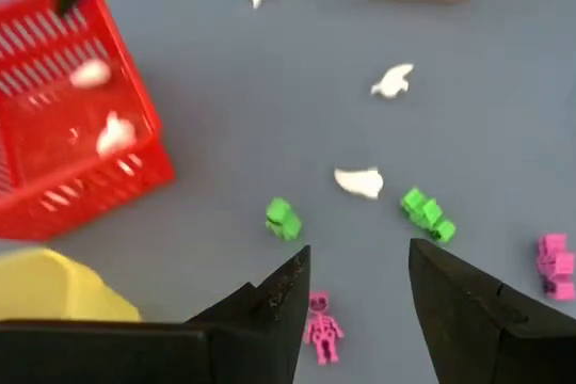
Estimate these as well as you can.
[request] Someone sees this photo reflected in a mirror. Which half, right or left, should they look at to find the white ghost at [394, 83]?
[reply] left
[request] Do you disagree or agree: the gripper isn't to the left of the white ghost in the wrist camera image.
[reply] disagree
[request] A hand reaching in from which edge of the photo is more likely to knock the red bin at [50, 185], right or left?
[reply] left
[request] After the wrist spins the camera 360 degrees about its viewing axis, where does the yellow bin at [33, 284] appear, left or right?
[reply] left
